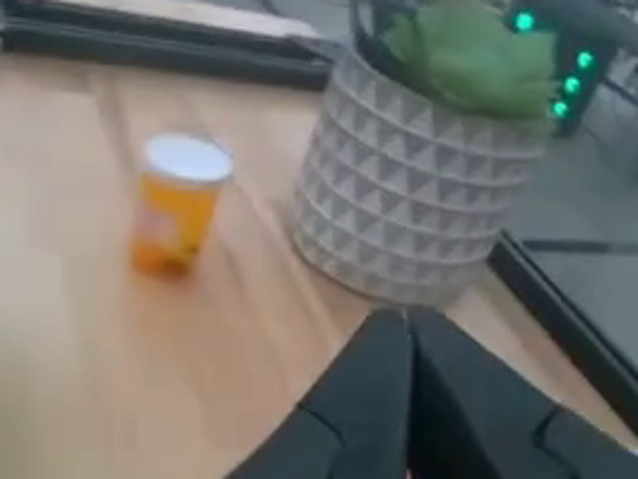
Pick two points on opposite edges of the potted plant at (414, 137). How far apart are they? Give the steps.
Physical span ≈ 12.4 cm
Edge pixels: (321, 110), (529, 171)
Span in pixels = √((529 − 321)² + (171 − 110)²) = 217 px
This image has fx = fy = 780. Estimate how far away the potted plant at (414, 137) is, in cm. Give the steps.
Depth = focal length × physical span ÷ span in pixels = 780 × 12.4 ÷ 217 = 44.6 cm
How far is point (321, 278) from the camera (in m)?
0.468
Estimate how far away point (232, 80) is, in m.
0.682
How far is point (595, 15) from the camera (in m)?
3.510
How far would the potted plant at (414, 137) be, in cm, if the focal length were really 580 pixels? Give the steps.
Depth = focal length × physical span ÷ span in pixels = 580 × 12.4 ÷ 217 = 33.1 cm
